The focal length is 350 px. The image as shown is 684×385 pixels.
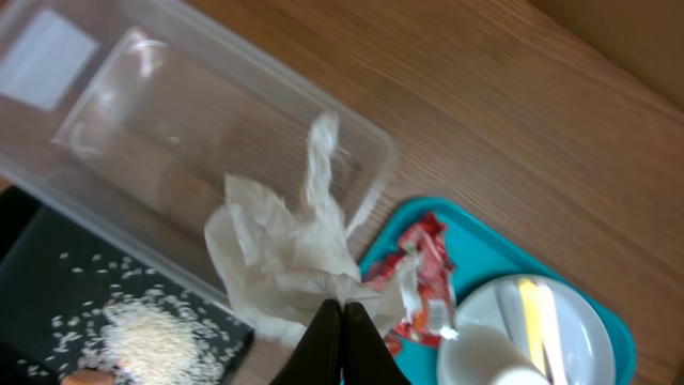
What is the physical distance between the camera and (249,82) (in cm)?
36.9

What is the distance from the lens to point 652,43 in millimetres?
350

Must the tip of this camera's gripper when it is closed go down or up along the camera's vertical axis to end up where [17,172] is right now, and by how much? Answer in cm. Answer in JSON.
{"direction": "up", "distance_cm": 5.0}

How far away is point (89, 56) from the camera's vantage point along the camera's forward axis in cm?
34.2

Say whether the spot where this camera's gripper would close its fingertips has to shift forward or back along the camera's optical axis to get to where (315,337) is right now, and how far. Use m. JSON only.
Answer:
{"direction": "back", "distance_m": 0.025}

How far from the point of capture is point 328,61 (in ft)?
1.229

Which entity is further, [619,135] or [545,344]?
[619,135]

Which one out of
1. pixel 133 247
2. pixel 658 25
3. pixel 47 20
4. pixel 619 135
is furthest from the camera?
pixel 619 135

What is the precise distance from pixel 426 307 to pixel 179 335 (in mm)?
249

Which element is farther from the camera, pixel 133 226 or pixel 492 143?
pixel 492 143

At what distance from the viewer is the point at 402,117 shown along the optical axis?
37.6 centimetres

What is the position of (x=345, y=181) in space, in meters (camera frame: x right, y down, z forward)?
(0.002, -0.013, 0.369)

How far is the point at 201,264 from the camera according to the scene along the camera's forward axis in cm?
35.7

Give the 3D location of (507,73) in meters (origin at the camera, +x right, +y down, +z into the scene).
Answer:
(0.183, -0.134, 0.385)

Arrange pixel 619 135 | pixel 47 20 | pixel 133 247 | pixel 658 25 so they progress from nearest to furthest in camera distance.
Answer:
pixel 133 247 → pixel 47 20 → pixel 658 25 → pixel 619 135

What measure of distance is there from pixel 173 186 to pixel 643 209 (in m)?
0.516

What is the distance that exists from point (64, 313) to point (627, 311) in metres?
0.596

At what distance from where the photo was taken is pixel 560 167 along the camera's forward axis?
1.258ft

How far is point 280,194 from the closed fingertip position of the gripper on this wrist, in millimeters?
279

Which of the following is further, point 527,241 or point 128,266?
point 527,241

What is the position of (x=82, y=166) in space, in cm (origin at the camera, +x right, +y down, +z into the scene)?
(-26.8, -2.8, 35.4)

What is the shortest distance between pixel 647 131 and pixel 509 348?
0.297 m

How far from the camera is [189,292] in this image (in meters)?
0.353

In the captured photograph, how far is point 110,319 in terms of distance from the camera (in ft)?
1.136

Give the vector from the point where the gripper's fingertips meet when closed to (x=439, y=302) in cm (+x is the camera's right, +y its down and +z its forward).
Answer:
(9.4, 7.1, 24.0)

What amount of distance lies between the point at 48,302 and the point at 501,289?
460 millimetres

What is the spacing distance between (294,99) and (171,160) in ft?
0.470
